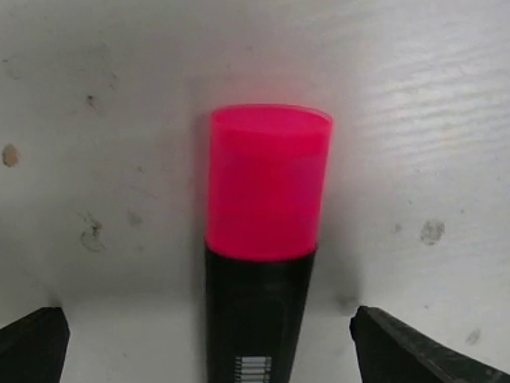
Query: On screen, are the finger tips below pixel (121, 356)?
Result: no
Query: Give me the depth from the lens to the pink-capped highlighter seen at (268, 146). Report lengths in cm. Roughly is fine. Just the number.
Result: 11
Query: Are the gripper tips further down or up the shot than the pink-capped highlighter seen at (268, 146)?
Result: down
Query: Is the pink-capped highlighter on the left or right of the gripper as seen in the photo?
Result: right
